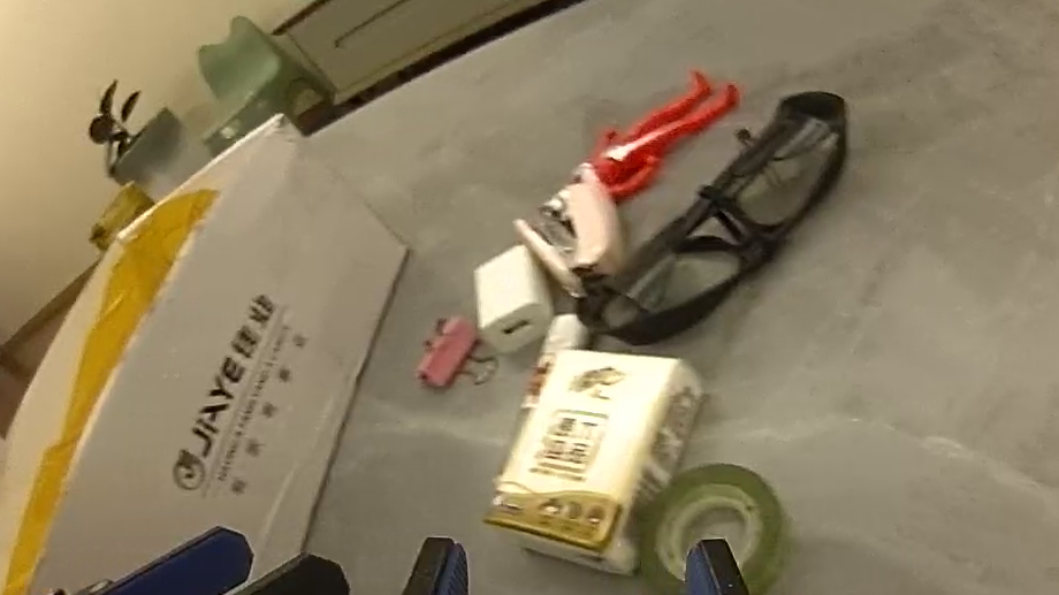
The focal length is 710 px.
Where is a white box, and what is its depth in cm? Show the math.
Location: (599, 445)
Endpoints: (551, 555), (636, 355)
Apparent size = √((636 − 551)² + (555 − 355)²) = 217 px
True size ≈ 7.6 cm
Distance from the camera = focal length × true size ÷ apparent size = 710 × 7.6 ÷ 217 = 24.9 cm
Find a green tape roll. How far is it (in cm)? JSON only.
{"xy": [726, 503], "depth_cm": 22.4}
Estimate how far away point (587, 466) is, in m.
0.235
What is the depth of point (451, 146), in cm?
50.2
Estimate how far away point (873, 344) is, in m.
0.233
